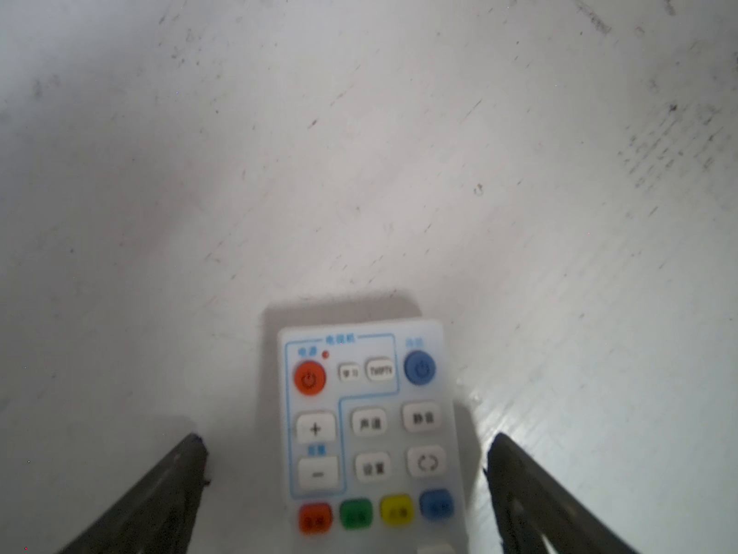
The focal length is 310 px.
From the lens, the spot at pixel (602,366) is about 112 millimetres away.
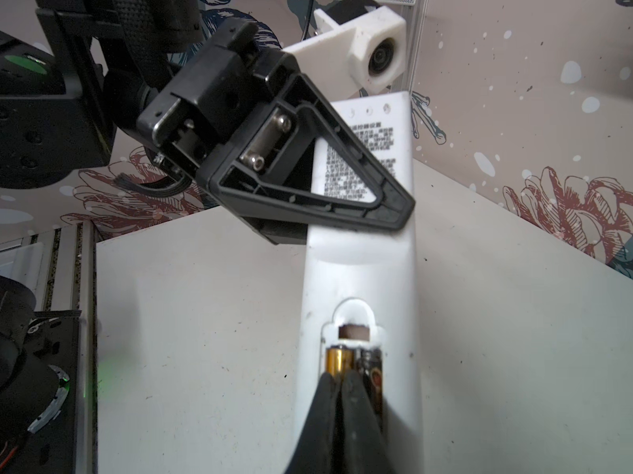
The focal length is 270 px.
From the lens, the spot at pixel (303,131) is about 124 millimetres away.
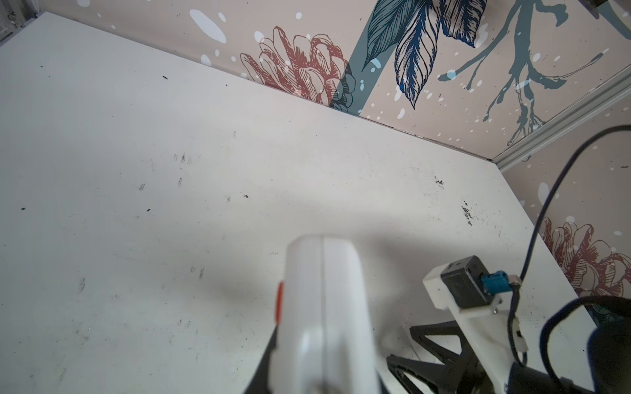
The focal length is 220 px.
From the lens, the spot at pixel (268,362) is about 65 millimetres away.
